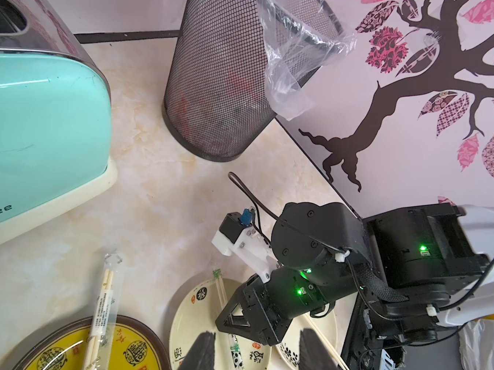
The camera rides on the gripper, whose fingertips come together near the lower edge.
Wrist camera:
Query: How much should the claw move across and up or down to aim at the mint toaster?
(A) 17 cm right, 8 cm up
(B) 17 cm left, 8 cm down
(C) 17 cm right, 8 cm down
(D) 17 cm left, 8 cm up
Result: (D) 17 cm left, 8 cm up
Query: How far forward is the mint toaster, measured from the fingertips along where the gripper points?
(A) 5 cm
(B) 12 cm
Result: (B) 12 cm
